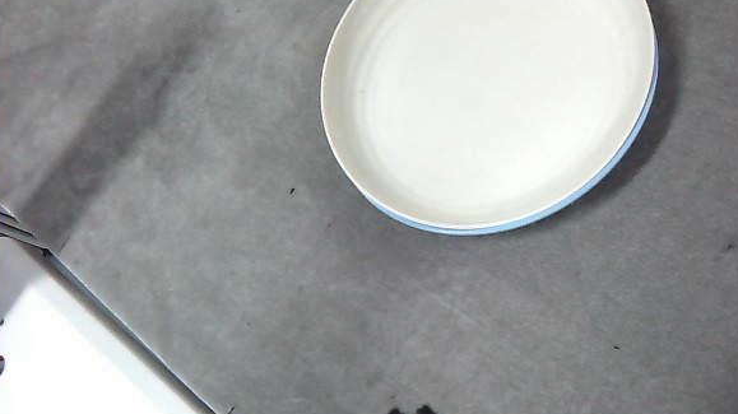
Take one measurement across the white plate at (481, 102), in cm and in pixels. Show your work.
Physical span ≈ 20.0 cm
Edge pixels: (321, 109), (646, 109)
Apparent span = 646 - 321 = 325 px
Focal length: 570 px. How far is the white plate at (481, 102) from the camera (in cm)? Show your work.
Depth = focal length × physical span / apparent span = 570 × 20.0 / 325 = 35.1 cm
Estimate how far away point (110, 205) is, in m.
0.47
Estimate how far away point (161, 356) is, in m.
0.41
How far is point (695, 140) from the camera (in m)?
0.33
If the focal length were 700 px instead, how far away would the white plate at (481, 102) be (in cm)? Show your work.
Depth = focal length × physical span / apparent span = 700 × 20.0 / 325 = 43.1 cm
